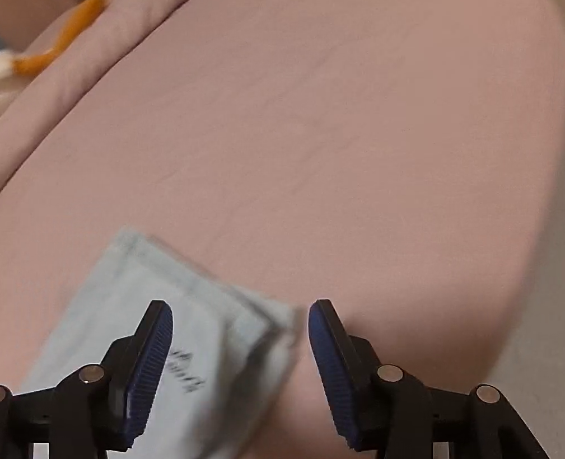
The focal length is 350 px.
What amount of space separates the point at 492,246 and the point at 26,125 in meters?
0.68

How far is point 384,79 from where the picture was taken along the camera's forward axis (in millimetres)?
237

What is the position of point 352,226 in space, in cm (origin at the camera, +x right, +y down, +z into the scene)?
(3.8, -0.2, 18.7)

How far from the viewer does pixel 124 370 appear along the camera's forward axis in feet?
0.25

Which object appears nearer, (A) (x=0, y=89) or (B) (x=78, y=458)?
(B) (x=78, y=458)

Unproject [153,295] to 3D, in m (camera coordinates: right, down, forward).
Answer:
(-0.081, 0.043, 0.205)

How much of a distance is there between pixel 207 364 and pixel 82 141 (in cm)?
37.3

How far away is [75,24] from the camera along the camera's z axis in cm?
59.6

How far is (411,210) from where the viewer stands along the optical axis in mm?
179

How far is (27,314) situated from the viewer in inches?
10.02

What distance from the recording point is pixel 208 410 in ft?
0.51

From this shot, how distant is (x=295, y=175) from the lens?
0.22 m

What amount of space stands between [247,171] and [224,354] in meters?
0.12

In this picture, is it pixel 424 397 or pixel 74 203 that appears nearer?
pixel 424 397

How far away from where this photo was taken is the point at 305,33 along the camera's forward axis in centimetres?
30.9

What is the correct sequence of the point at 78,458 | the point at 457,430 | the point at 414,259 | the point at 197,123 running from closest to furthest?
the point at 78,458 < the point at 457,430 < the point at 414,259 < the point at 197,123

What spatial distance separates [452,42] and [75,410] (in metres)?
0.32

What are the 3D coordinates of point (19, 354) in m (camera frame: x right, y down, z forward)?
(-0.233, 0.116, 0.230)

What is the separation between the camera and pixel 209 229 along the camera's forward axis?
0.22 meters

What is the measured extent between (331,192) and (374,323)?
0.268 ft

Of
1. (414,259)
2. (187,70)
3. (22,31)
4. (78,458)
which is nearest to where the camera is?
(78,458)

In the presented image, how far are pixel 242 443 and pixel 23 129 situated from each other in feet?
2.06

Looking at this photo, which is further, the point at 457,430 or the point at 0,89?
the point at 0,89
